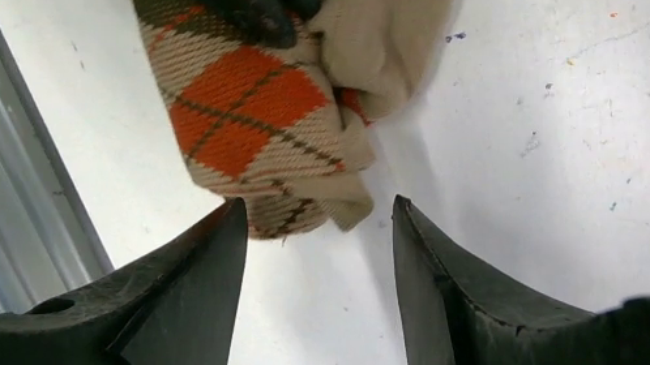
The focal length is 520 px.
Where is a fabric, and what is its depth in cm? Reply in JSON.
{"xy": [268, 123], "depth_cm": 14.4}
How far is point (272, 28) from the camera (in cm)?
13.7
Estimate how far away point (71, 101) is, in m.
0.218
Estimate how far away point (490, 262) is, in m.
0.190
